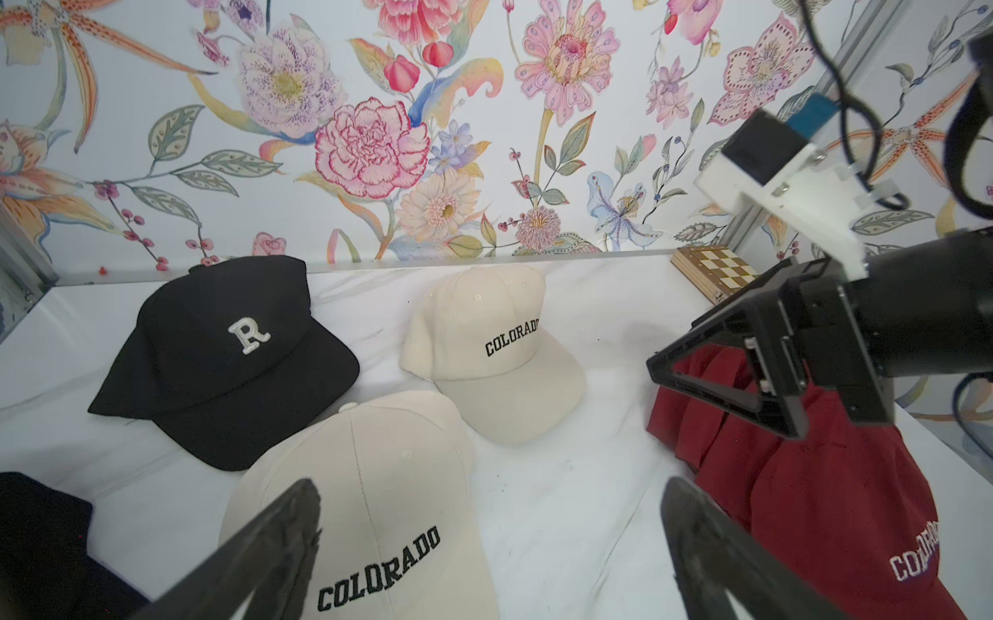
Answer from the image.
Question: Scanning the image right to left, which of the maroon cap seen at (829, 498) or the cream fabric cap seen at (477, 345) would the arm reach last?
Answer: the cream fabric cap

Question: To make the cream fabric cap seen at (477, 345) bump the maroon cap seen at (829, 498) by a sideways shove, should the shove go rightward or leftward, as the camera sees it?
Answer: rightward

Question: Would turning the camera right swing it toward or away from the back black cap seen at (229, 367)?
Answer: away from

